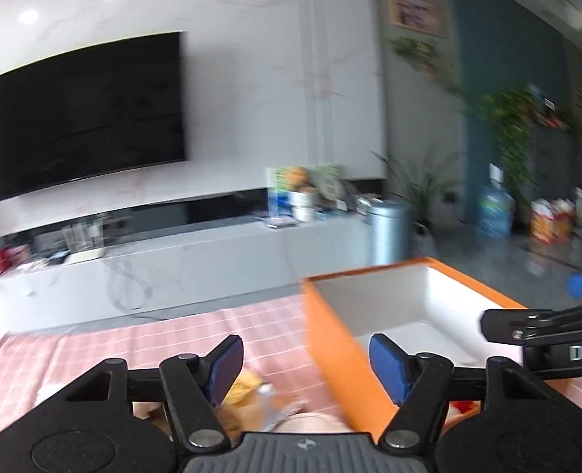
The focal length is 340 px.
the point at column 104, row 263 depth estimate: 1.35 meters
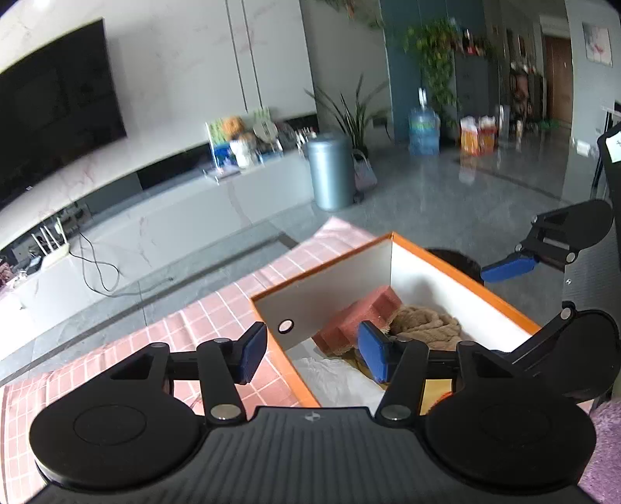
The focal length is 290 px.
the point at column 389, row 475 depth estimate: 0.04 meters
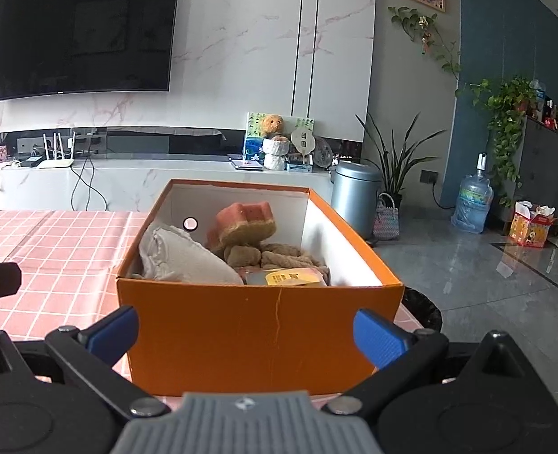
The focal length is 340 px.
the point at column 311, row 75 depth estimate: 1.76 meters
